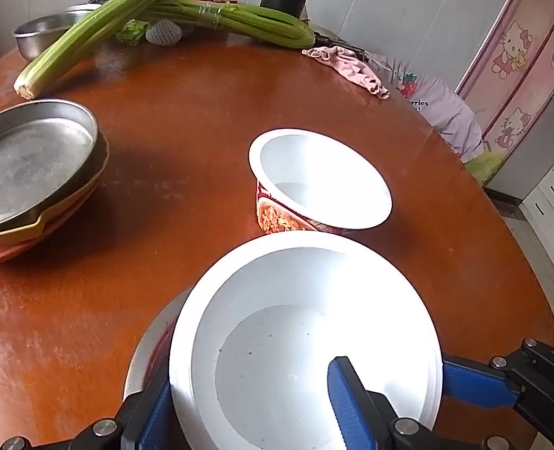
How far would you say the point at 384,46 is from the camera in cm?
122.9

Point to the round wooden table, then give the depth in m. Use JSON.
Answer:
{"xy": [183, 121], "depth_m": 0.326}

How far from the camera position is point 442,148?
1.705 feet

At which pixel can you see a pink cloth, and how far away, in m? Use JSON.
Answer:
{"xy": [350, 68], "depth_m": 0.592}

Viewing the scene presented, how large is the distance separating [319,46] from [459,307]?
643mm

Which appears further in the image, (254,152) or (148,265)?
(254,152)

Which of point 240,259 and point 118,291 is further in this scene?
point 118,291

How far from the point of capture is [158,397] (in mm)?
82

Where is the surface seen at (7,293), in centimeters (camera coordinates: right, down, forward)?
(-17.2, 3.6, 15.2)

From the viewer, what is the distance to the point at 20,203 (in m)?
0.17

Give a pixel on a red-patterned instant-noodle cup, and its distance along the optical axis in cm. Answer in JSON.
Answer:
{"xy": [318, 185], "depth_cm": 28.4}

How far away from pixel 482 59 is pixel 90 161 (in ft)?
6.10

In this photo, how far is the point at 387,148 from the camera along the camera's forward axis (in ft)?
1.40

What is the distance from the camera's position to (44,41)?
339mm

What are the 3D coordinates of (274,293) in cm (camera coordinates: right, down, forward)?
(-0.1, 3.1, 14.5)

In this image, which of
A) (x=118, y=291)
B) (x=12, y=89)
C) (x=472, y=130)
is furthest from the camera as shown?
(x=472, y=130)

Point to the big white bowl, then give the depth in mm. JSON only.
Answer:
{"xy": [305, 365], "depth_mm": 143}

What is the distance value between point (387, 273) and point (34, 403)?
0.19 metres

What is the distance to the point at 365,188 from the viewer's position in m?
0.26

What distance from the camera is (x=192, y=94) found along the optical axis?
1.236ft

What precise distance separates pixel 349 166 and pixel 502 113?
6.710 ft
